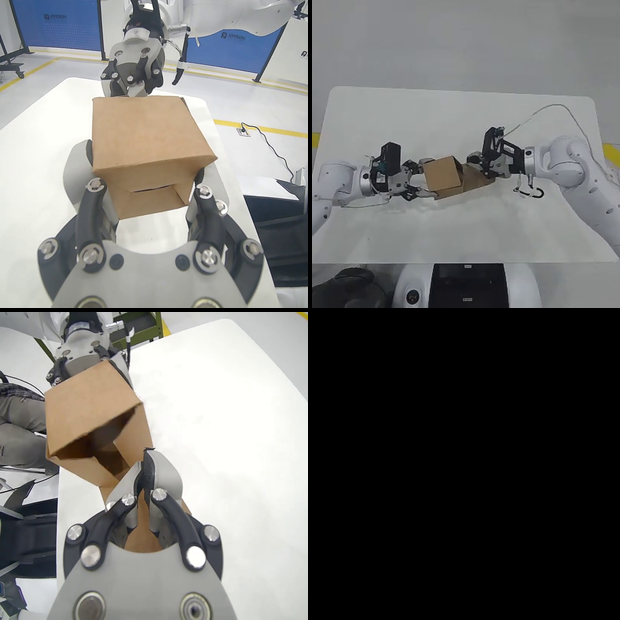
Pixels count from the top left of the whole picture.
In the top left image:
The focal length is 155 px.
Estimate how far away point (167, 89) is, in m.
2.23
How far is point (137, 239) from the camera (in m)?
0.24
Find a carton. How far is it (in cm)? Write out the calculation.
Pixel: (144, 134)
Edges: (93, 158), (215, 155)
Size in the image = √((215 − 93)² + (158 − 155)²) = 122 px
Real size ≈ 7.6 cm
Depth = focal length × real size ÷ size in the image = 155 × 7.6 ÷ 122 = 9.7 cm
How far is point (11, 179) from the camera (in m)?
0.28
